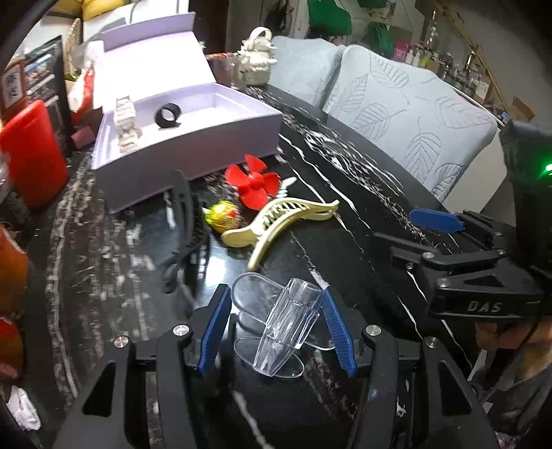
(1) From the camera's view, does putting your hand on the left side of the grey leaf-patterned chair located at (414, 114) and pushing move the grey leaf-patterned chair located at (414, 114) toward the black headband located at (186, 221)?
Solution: no
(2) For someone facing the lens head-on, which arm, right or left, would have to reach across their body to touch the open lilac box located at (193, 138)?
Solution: left
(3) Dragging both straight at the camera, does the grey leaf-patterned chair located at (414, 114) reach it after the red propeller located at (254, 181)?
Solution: yes
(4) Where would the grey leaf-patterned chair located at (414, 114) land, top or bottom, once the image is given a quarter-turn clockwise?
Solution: bottom
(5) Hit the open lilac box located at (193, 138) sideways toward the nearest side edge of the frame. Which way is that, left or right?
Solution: left
